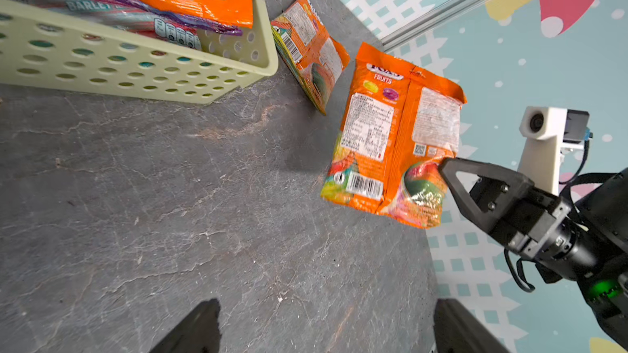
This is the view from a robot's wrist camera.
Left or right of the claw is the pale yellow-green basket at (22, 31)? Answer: left
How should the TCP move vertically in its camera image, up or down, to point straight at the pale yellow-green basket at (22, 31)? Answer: up
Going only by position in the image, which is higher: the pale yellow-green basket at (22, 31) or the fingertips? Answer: the pale yellow-green basket at (22, 31)
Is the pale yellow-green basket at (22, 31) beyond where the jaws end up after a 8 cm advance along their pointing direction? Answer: nope
